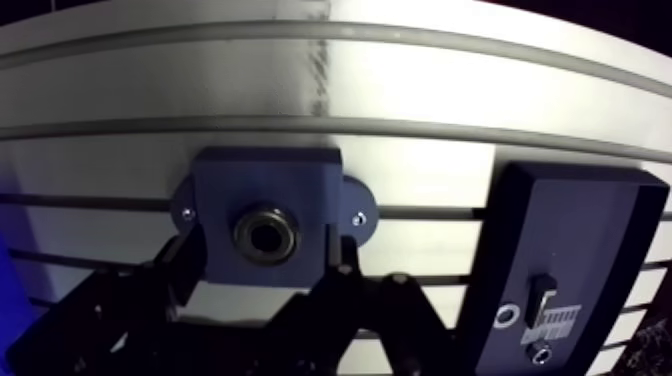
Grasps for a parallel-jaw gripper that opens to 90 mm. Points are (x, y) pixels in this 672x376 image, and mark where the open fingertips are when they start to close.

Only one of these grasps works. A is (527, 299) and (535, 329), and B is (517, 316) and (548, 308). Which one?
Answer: B

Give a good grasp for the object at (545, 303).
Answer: [[515, 304], [555, 298]]

